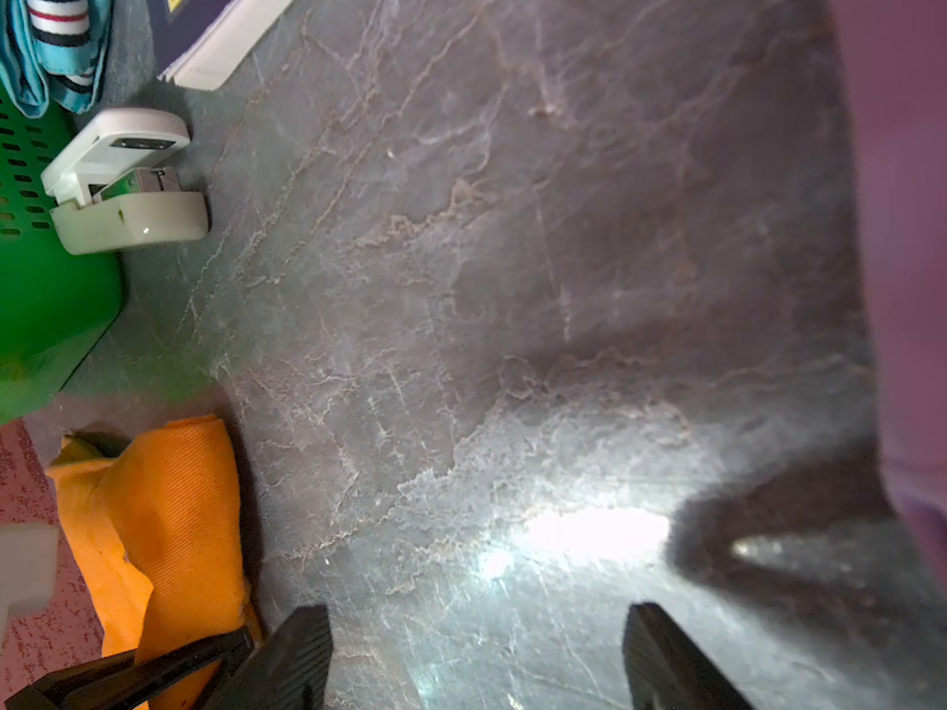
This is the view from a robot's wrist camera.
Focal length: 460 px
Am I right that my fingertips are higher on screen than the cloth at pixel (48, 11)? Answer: No.
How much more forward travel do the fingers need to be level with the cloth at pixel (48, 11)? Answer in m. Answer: 0.15 m.
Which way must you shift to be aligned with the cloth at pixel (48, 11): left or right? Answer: Left.
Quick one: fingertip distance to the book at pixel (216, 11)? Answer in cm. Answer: 17 cm.
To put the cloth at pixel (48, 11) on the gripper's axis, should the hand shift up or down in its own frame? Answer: Up.
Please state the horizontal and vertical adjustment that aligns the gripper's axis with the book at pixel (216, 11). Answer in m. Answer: Left: 0.07 m; up: 0.12 m.
